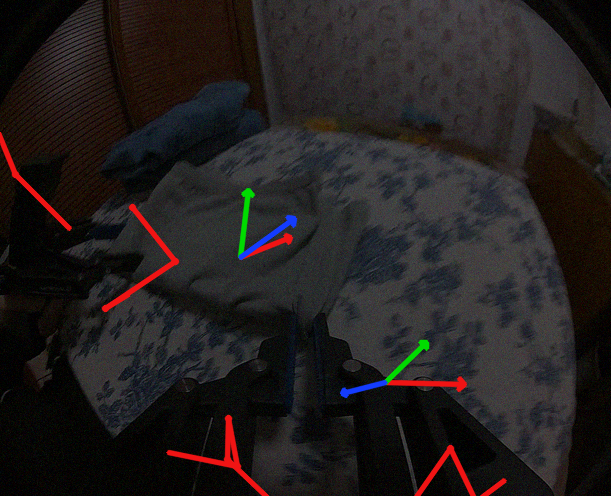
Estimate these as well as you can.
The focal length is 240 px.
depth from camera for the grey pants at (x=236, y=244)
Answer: It's about 17.3 centimetres away.
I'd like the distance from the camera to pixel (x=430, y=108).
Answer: Pixel (x=430, y=108) sits about 135.3 centimetres away.
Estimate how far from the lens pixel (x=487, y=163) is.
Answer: Depth: 84.0 centimetres.
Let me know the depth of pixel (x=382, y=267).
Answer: Around 16.6 centimetres.
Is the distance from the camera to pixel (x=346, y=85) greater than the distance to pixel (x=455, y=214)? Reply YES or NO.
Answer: YES
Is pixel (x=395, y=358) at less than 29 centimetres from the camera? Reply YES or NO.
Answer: YES
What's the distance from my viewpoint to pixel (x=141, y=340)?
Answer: Roughly 14.8 centimetres from the viewpoint.
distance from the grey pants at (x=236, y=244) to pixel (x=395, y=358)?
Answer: Roughly 13.2 centimetres in a straight line.
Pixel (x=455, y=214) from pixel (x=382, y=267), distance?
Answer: 12.6 centimetres or so.
